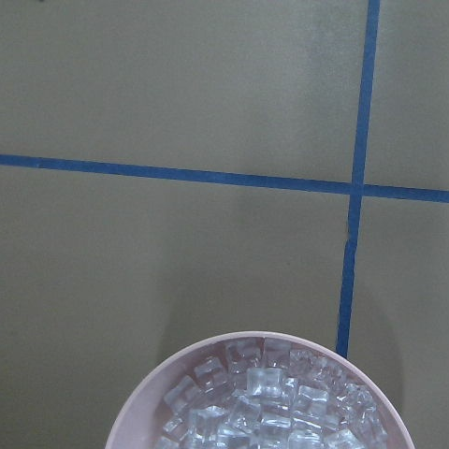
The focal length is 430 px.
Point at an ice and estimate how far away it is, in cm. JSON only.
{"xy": [181, 397], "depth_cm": 32.0}
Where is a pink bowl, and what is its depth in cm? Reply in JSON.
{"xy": [144, 413], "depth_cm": 30.2}
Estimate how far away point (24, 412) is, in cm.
38.0
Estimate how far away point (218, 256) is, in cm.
37.6
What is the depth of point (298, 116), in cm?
37.9
